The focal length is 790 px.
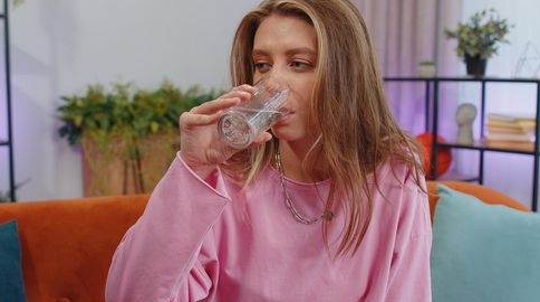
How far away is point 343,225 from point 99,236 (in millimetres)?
792

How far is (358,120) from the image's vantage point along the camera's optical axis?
51.2 inches

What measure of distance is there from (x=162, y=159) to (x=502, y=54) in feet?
5.90

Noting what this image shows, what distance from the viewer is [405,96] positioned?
4443 mm

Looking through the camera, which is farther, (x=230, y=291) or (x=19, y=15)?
(x=19, y=15)

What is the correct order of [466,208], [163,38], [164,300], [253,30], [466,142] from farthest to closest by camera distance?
1. [163,38]
2. [466,142]
3. [466,208]
4. [253,30]
5. [164,300]

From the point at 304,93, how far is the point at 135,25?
3376 mm

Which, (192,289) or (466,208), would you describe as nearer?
(192,289)

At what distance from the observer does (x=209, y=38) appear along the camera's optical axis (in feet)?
15.7

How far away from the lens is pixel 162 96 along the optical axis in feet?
13.7

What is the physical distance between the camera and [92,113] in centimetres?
400

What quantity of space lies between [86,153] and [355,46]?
9.83 ft

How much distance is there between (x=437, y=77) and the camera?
12.8 ft

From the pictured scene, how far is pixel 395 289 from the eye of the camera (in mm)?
1292

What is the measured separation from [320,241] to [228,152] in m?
0.30

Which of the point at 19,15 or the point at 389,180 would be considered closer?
the point at 389,180

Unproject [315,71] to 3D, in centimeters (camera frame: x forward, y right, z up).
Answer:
(123, 7, 12)

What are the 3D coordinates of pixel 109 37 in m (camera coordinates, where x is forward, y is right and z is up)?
(4.35, -0.88, 0.62)

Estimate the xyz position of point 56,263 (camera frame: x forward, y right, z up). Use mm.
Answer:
(1844, -502, -263)

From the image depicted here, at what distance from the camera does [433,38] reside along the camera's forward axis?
14.0ft

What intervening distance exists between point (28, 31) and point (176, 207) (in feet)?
10.6

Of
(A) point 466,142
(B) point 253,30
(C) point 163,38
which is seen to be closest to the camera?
(B) point 253,30

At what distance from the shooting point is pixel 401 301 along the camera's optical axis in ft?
4.22
